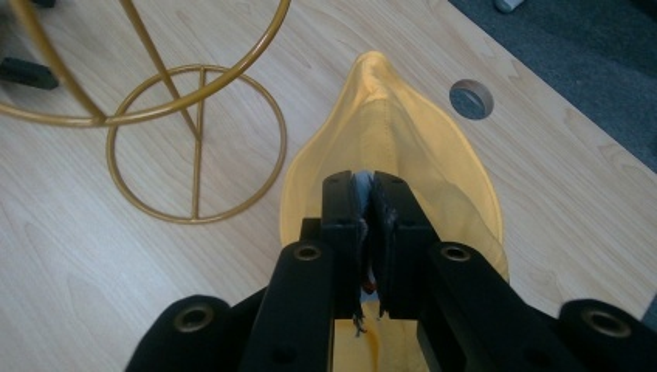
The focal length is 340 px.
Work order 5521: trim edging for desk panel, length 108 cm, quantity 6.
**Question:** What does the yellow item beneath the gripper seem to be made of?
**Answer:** It seems to be made of fabric.

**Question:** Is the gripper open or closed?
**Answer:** Nearly closed

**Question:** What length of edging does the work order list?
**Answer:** 108 cm

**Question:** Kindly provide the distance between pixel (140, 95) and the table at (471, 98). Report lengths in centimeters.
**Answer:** 34 cm

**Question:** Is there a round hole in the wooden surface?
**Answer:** Yes, there is a round hole in the wooden surface.

